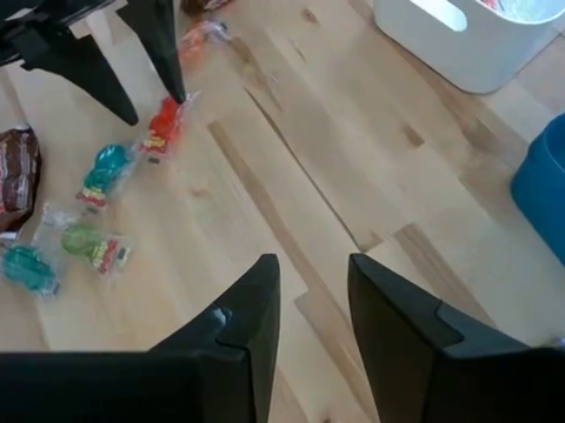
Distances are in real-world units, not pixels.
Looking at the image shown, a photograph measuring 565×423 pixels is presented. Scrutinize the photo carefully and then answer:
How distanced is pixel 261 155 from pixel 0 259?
0.218 m

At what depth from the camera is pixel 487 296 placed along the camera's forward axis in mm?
246

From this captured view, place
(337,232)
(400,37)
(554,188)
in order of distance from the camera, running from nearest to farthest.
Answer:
(554,188) < (337,232) < (400,37)

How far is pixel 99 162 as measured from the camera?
0.304 meters

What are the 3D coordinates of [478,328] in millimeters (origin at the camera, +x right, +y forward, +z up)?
(34, 65, -20)

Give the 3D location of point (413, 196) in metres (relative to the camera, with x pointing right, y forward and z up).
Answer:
(0.094, 0.273, 0.011)

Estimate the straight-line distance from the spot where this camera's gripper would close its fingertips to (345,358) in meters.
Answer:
0.160

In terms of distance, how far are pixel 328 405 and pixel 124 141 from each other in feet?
0.834

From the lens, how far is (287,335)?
0.838 ft

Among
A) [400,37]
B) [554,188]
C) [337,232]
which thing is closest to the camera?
[554,188]

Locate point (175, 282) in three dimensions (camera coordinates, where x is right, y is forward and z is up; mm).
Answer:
(-76, 277, -51)

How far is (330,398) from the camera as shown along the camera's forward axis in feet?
0.789

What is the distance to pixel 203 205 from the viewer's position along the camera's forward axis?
0.293 m

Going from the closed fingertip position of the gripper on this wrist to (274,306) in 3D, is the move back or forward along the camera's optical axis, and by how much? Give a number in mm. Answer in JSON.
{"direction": "back", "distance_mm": 27}

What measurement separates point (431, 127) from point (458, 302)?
129 mm

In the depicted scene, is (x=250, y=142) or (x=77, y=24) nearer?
(x=250, y=142)

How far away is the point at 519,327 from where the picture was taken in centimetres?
23.8

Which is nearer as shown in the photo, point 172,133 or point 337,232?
point 337,232

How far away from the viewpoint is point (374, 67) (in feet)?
1.016

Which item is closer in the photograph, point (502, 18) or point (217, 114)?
point (502, 18)

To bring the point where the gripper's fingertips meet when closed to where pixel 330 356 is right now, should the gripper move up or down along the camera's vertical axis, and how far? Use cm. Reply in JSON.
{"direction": "down", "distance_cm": 7.6}

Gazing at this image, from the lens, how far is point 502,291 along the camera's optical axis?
0.246 metres

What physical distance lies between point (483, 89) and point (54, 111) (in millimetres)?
356

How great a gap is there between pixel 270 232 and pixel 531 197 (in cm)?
17.2

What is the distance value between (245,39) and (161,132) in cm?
11.1

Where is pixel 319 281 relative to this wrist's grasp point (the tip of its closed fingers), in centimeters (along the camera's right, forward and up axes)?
(1.3, 15.5, -3.0)

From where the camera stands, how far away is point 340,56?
317 millimetres
